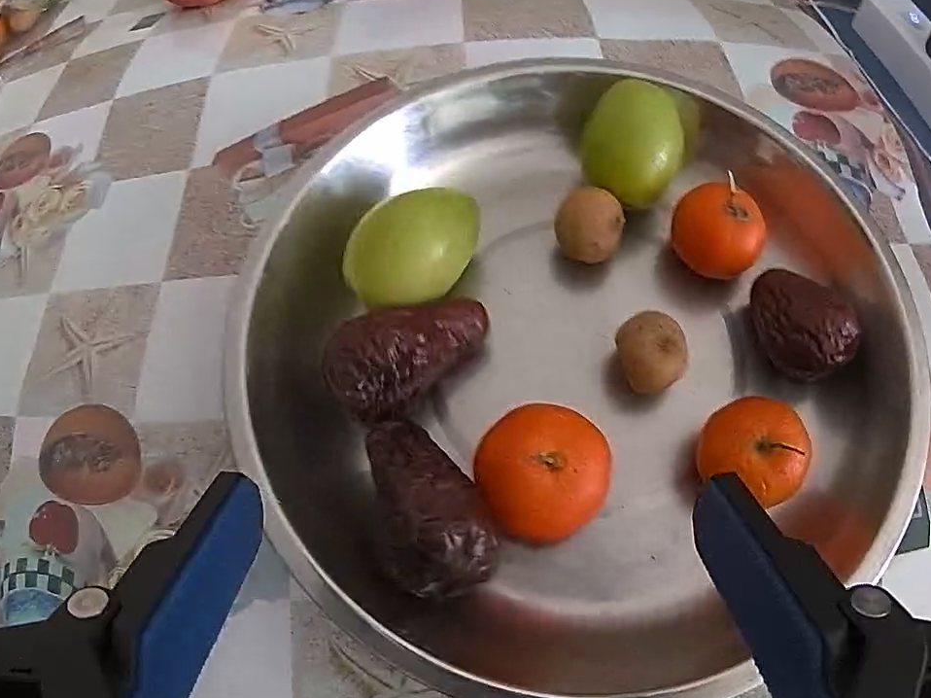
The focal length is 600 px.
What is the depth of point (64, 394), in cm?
20.2
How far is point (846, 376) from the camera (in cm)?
18.2
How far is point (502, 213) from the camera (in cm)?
23.1
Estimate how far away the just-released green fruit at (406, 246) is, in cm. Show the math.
True size ≈ 4.5 cm
Opposite edges: (343, 254), (478, 239)
Size in the image = √((478 − 343)² + (254 − 239)²) = 136 px
Depth = focal length × true size ÷ size in the image = 600 × 4.5 ÷ 136 = 19.9 cm
